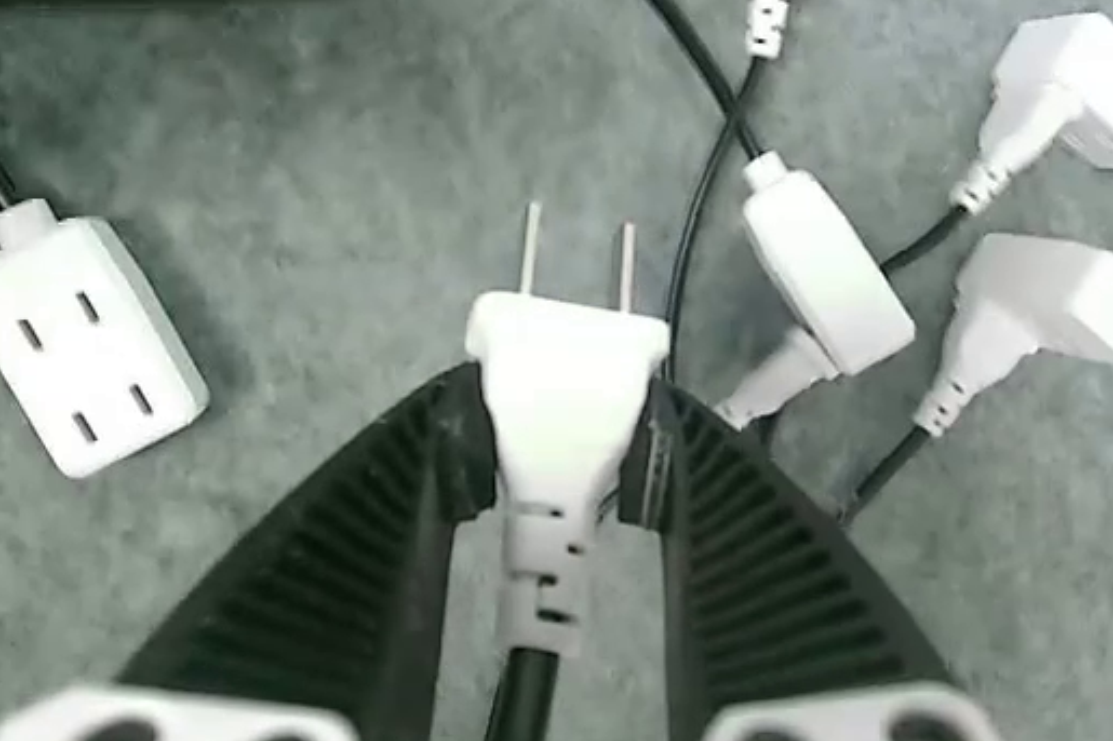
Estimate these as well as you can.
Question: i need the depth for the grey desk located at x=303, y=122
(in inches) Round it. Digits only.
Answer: 9

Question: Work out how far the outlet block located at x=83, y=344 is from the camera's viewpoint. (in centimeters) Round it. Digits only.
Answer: 20

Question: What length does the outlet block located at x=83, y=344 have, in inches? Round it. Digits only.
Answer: 2

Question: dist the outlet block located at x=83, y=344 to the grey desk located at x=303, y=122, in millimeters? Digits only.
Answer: 67

